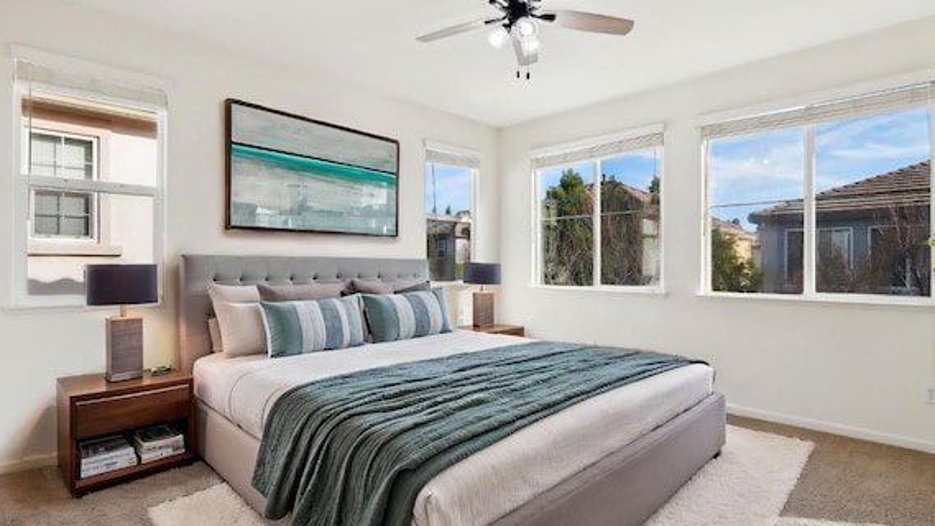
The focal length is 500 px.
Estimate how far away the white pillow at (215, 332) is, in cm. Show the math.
Edge pixels: (211, 315), (218, 352)
Actual span ≈ 25.1 cm
Span in pixels = √((218 − 211)² + (352 − 315)²) = 38 px
Depth = focal length × actual span ÷ span in pixels = 500 × 25.1 ÷ 38 = 330.3 cm
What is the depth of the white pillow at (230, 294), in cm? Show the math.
Edge pixels: (207, 292), (259, 295)
Actual span ≈ 34.6 cm
Span in pixels = √((259 − 207)² + (295 − 292)²) = 52 px
Depth = focal length × actual span ÷ span in pixels = 500 × 34.6 ÷ 52 = 332.7 cm
